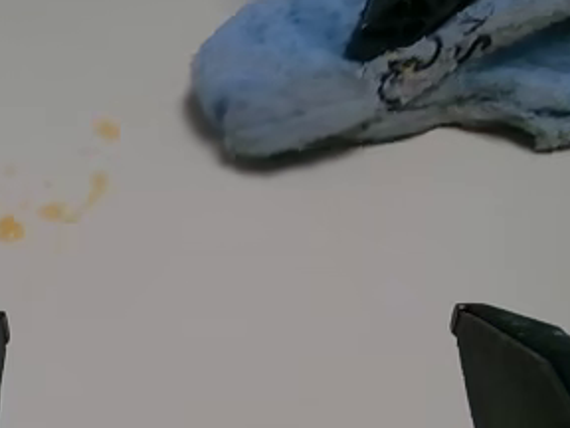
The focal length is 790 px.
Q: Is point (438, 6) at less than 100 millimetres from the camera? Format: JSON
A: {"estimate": false}
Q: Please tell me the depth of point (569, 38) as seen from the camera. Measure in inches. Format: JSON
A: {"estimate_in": 12.9}
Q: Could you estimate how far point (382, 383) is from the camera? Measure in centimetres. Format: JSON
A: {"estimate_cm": 23.3}
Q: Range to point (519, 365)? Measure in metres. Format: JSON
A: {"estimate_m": 0.109}
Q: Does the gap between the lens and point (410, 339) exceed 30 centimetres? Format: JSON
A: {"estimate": false}
